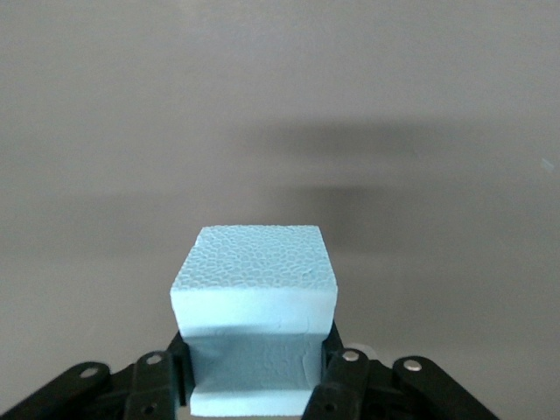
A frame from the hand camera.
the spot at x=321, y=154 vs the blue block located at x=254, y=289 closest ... the blue block located at x=254, y=289
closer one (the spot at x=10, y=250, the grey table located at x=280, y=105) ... the grey table located at x=280, y=105
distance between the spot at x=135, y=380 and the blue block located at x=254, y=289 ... 0.05m
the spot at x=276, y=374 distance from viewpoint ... 0.13m
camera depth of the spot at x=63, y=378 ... 0.10m
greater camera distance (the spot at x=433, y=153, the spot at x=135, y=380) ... the spot at x=433, y=153
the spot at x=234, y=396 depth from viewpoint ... 0.13m
